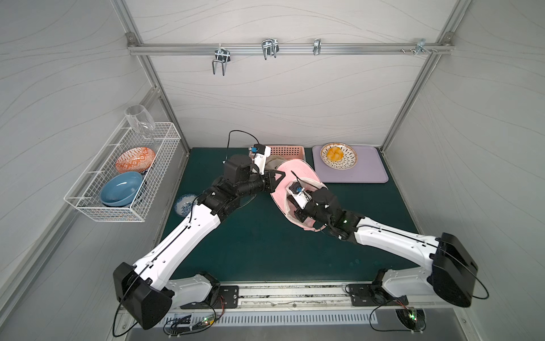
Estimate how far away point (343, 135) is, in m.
1.21
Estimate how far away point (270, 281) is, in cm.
79.9
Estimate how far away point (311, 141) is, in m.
1.23
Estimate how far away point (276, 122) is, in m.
1.15
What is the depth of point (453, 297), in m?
0.43
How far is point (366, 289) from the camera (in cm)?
76.7
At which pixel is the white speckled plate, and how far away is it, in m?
(349, 160), 1.164 m
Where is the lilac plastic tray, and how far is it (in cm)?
(370, 167), 113.5 cm
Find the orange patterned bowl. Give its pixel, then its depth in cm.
(143, 157), 73.2 cm
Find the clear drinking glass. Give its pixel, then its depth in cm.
(146, 125), 69.8 cm
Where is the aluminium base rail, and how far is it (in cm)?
(258, 297), 76.0 cm
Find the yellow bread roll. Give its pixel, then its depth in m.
(335, 153), 1.167 m
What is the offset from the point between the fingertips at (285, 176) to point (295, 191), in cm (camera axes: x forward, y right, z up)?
-4.1, 3.1, -4.9
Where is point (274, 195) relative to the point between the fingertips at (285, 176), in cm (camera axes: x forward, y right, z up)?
-2.6, -3.5, -6.2
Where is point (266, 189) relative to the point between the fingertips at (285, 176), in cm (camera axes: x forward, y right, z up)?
-7.2, -6.0, -3.8
